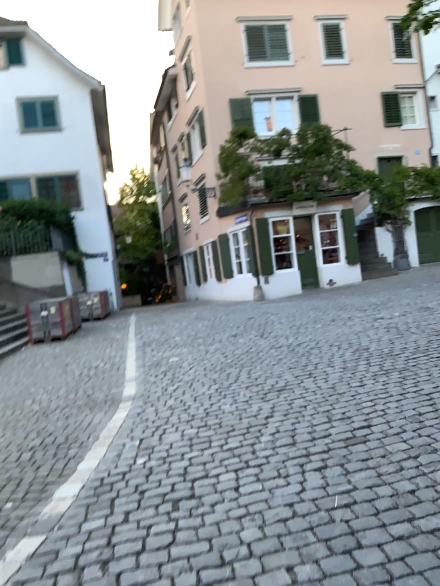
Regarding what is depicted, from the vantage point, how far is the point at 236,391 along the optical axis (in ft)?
16.3

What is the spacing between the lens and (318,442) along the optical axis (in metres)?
3.47

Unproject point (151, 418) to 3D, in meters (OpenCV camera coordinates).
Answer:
(-0.62, 1.21, 4.50)

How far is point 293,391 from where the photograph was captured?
4.68 metres

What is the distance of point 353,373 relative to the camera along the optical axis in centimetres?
495

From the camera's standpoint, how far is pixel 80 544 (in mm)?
2551

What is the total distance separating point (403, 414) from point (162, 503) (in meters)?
1.95

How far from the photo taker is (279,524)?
249 cm

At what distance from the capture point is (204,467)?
3.32m

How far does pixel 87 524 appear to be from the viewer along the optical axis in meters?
2.77

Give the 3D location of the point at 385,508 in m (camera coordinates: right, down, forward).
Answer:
(0.85, 1.14, 2.53)

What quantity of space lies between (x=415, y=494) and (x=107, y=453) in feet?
7.44

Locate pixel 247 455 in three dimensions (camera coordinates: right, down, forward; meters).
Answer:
(0.20, 1.17, 3.41)

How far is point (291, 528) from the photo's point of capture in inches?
96.0
